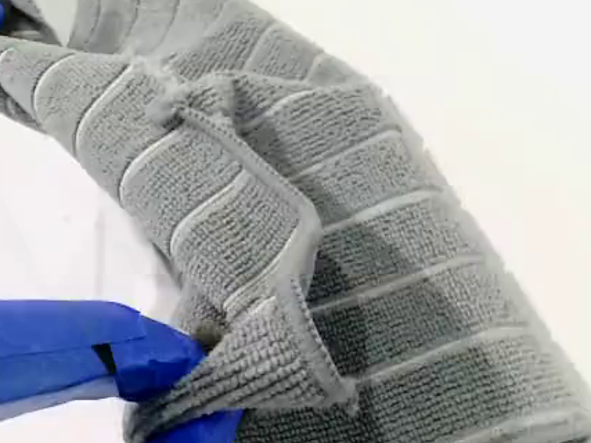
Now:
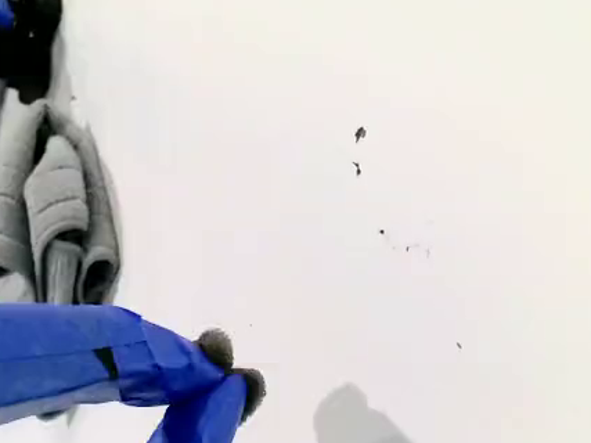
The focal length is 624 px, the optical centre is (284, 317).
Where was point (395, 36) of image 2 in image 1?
out of view
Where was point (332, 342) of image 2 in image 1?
out of view
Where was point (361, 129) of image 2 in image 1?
out of view
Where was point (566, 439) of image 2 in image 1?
out of view
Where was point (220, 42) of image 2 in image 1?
[452, 38]
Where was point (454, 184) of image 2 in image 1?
out of view
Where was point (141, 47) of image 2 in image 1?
out of view
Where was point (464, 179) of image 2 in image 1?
out of view
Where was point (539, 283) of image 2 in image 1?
out of view
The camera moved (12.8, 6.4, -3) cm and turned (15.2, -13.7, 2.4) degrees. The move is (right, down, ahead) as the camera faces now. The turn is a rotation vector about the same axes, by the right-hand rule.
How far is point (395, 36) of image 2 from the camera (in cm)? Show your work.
In image 1: out of view, so can't triangulate
Estimated depth ≈ 15.1 cm
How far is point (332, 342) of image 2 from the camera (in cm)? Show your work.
In image 1: out of view, so can't triangulate
Estimated depth ≈ 15.6 cm
